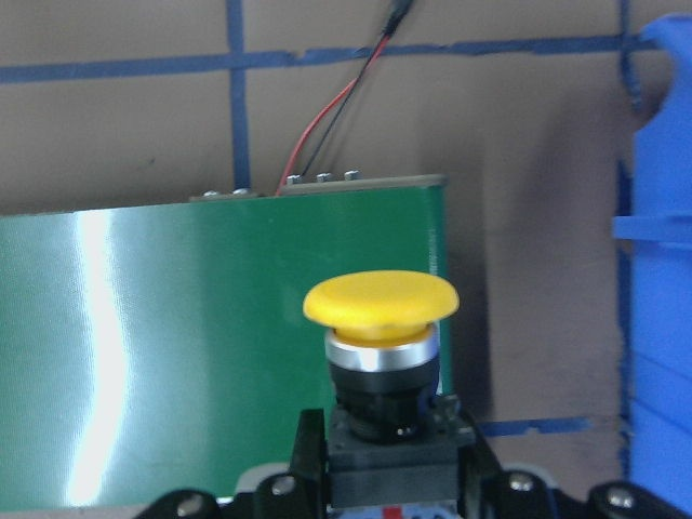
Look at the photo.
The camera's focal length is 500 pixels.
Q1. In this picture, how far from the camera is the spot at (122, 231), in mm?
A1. ~245 millimeters.

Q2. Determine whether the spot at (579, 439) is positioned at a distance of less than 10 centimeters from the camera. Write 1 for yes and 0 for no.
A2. 0

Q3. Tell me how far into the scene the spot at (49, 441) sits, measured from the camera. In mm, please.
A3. ~253 millimeters.

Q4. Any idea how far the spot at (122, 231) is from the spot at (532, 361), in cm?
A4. ~25.5 centimeters.

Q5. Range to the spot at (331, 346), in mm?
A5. ~138 millimeters.

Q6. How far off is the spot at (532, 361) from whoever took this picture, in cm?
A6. ~32.4 centimeters.

